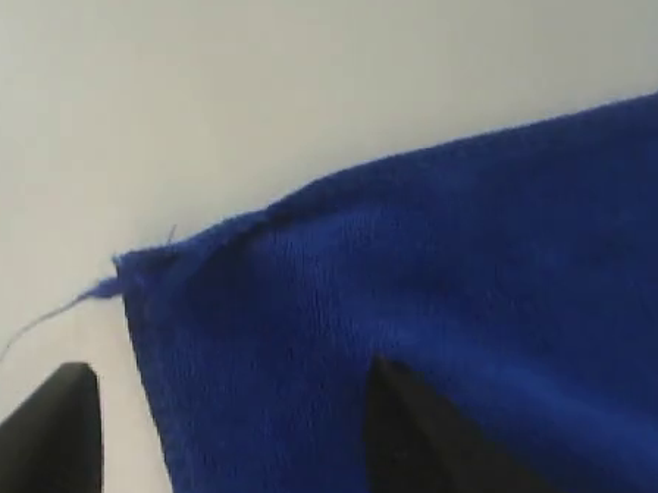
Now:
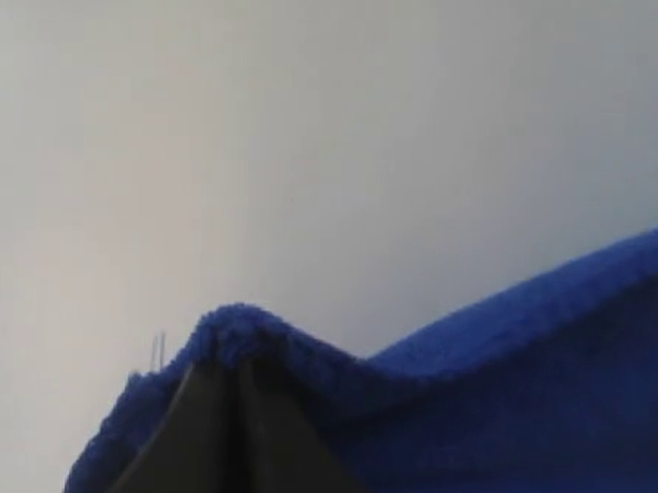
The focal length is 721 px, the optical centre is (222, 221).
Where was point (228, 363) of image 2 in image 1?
on the gripper
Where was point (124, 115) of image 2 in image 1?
[61, 44]
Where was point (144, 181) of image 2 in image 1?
[92, 123]
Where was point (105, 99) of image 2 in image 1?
[37, 27]
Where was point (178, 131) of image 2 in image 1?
[128, 58]
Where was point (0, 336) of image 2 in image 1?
out of view
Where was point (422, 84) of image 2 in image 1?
out of view
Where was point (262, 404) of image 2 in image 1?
on the gripper
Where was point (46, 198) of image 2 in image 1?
out of view
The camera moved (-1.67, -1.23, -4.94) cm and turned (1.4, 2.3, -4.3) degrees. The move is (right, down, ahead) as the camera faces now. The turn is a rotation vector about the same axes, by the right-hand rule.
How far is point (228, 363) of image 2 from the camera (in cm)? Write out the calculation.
Same point in image 1: it moves with the camera, so can't triangulate
Depth by eye ≈ 11.2 cm
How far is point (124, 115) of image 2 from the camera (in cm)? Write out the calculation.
Same point in image 1: (61, 44)
Lens distortion: small
With the camera's turn undone = (61, 44) rotated by (-1.4, -2.3, 4.3) degrees = (45, 48)
Disparity in x = 45 - 124 = -79 px
Pixels from centre = 45 - 222 = -177 px
Depth = (focal length * move right - pixels from centre * move ahead) / disparity = (721 * (-1.67) - (-177) * (-4.94)) / (-79) = (-1204.07 - 874.38) / (-79) = -2078.45 / (-79) = 26.3 cm
